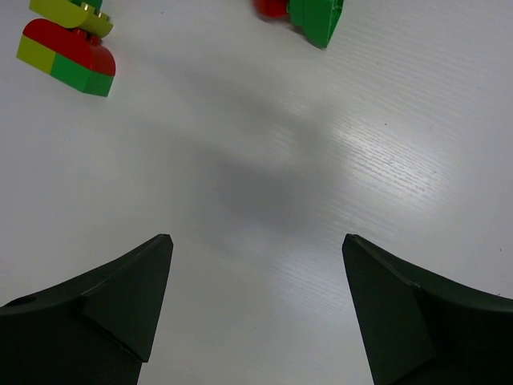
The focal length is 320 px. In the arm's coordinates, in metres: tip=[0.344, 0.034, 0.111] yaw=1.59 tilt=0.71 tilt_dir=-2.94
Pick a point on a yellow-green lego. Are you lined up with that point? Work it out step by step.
Yellow-green lego: at (33, 52)
Spot straight below the gripper: (281, 198)
Gap right in the image: about -0.195 m
Gap up in the image: about 0.121 m
Image right, in the arm's axes = (cos(yaw), sin(yaw)) = (cos(1.59), sin(1.59)) = (-0.019, 1.000)
Image up, in the arm's axes = (-sin(yaw), cos(yaw)) = (-1.000, -0.019)
Move = gap right * image right + gap up * image up = -0.195 * (-0.019, 1.000) + 0.121 * (-1.000, -0.019) = (-0.117, -0.197) m
New position = tip + move = (0.344, 0.034) + (-0.117, -0.197) = (0.227, -0.163) m
Length of the move = sqrt((-0.117)^2 + (-0.197)^2) = 0.229 m
Lined up (within 0.02 m)? 0.229 >= 0.02, so no
